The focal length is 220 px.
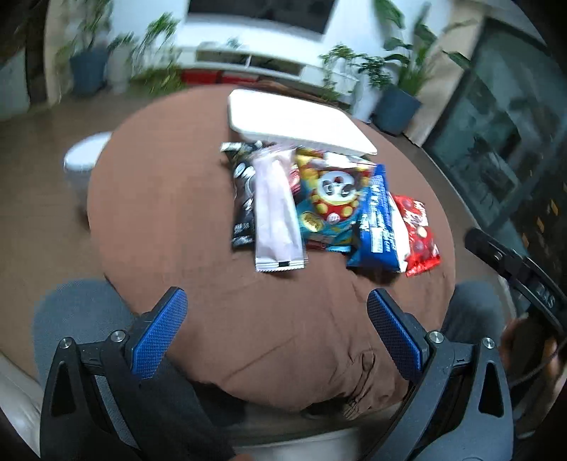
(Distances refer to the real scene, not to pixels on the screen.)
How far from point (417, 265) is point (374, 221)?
102 mm

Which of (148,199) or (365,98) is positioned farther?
(365,98)

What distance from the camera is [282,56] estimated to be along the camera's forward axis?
1.601 meters

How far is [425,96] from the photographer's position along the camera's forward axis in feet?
5.781

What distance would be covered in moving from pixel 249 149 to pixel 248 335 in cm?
21.3

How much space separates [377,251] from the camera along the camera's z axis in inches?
8.53

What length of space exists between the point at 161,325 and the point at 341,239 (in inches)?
8.15

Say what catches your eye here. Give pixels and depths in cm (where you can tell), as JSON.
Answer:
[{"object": "long white pack", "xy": [276, 216], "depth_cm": 22.1}, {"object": "panda pack", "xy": [329, 198], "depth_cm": 24.0}, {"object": "round brown table", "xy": [170, 213], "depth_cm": 22.3}, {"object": "red bag", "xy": [420, 233], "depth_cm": 25.5}, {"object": "white tray", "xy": [294, 120], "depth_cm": 43.0}, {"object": "white bin", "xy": [86, 160]}]

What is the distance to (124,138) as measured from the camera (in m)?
0.286

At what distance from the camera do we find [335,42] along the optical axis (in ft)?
5.064

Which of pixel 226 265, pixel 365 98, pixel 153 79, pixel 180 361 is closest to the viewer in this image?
pixel 180 361

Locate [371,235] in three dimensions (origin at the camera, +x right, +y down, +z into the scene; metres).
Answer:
(0.102, 0.011, 0.226)

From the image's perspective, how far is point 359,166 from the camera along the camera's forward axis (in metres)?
0.262

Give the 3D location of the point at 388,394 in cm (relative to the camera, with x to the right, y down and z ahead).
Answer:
(11.2, 17.4, 15.1)

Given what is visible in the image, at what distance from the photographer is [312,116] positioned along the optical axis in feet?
1.526

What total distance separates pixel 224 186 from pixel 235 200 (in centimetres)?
3.6

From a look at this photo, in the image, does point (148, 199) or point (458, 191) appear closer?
point (148, 199)

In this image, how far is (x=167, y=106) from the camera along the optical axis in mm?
379
